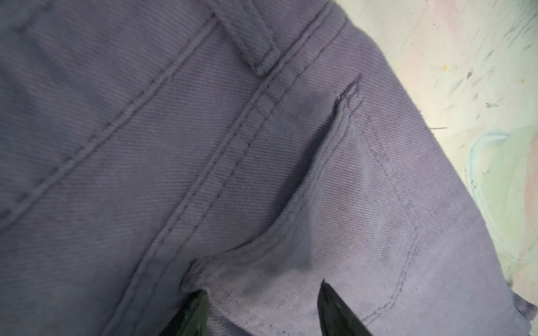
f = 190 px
[request] Could you estimate how far the cloth @ (223, 155) is from the fingertips of the gripper, in cm?
[reply] The gap between the jaw tips and the cloth @ (223, 155) is about 6.2 cm.
